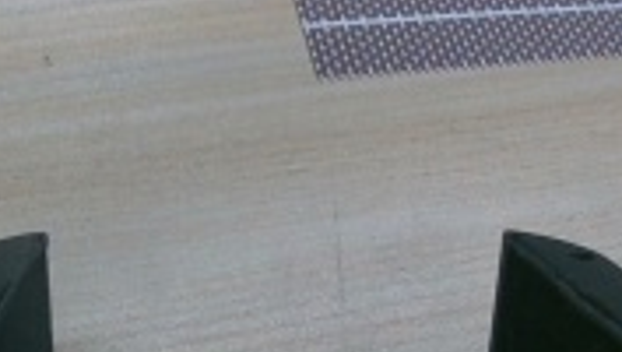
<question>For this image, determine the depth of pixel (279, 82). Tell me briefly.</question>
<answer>Approximately 14.8 cm.</answer>
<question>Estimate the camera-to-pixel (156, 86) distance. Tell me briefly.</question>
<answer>The depth is 14.2 cm.</answer>
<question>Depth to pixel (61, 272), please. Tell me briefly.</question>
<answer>Close to 12.0 cm.</answer>
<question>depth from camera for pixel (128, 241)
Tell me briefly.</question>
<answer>12.5 cm from the camera.</answer>
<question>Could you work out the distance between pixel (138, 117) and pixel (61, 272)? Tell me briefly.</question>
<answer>That's roughly 3.3 cm.</answer>
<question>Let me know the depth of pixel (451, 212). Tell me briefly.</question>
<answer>The camera is 14.1 cm from pixel (451, 212).</answer>
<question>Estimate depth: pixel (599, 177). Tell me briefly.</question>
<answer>Close to 15.1 cm.</answer>
